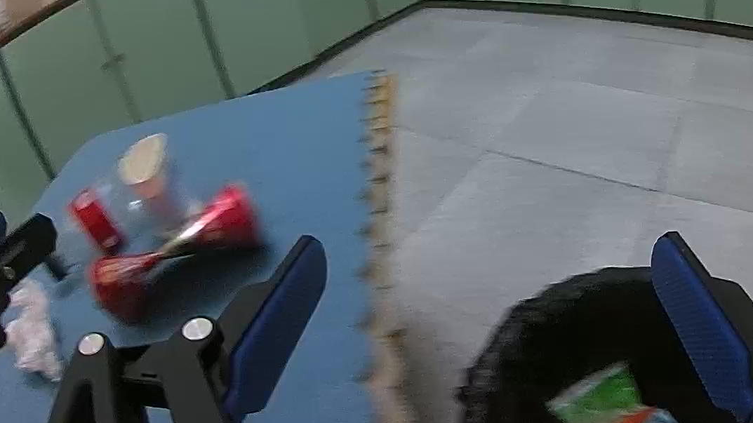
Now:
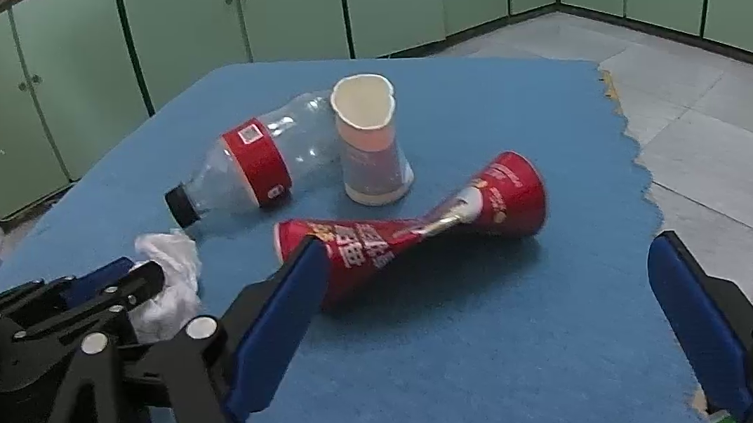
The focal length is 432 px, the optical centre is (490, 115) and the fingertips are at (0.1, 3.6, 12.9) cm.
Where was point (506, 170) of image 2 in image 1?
[225, 197]
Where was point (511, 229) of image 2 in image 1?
[233, 242]
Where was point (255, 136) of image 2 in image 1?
[87, 201]
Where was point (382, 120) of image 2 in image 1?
[147, 174]
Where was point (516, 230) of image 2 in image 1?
[238, 242]
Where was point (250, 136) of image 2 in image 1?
[83, 202]
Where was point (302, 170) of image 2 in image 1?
[131, 219]
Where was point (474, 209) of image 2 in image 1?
[194, 232]
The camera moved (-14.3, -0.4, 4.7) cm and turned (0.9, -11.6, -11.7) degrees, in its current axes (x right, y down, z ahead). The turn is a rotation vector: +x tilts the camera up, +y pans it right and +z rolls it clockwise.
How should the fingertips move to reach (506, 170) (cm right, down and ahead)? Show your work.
In image 1: (225, 197)
Lens distortion: too large to triangulate
Depth by eye ~ 22.8 cm
Right of the camera = (x - centre x) * depth / focal length = (506 - 490) * 22.8 / 432 = 0.8 cm
Down from the camera = (y - centre y) * depth / focal length = (170 - 115) * 22.8 / 432 = 2.9 cm
From the fingertips = (right, down, depth) - fingertips = (0.8, 2.9, 22.8) - (0.1, 3.6, 12.9) = (0.7, -0.7, 9.9) cm
If I closed now, would that point be between the fingertips? no
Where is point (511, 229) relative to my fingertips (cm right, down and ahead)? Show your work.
In image 1: (233, 242)
Lens distortion: too large to triangulate
Depth by eye ~ 21.9 cm
Right of the camera = (x - centre x) * depth / focal length = (511 - 490) * 21.9 / 432 = 1.1 cm
Down from the camera = (y - centre y) * depth / focal length = (229 - 115) * 21.9 / 432 = 5.8 cm
From the fingertips = (right, down, depth) - fingertips = (1.1, 5.8, 21.9) - (0.1, 3.6, 12.9) = (1.0, 2.2, 9.0) cm
If I closed now, would that point be between the fingertips? no
